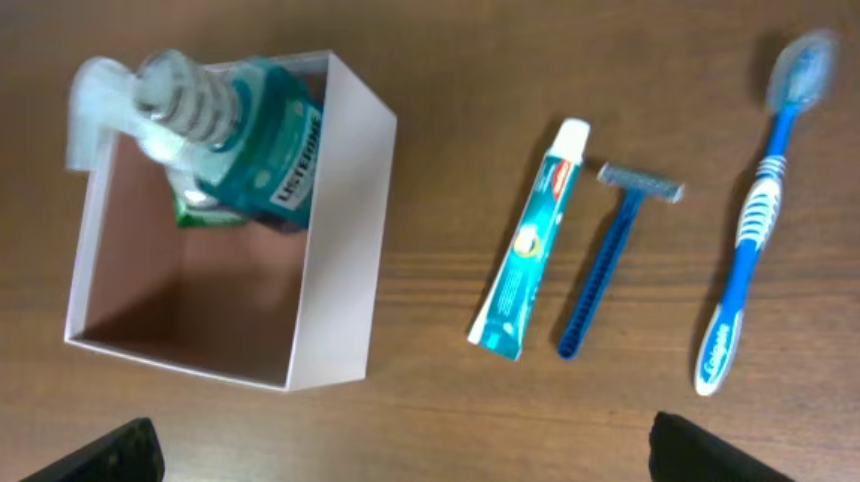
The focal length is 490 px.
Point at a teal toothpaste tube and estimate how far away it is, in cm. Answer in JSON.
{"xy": [502, 322], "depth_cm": 30.0}
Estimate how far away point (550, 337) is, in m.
0.298
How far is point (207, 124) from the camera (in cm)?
22.7
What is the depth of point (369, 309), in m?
0.342
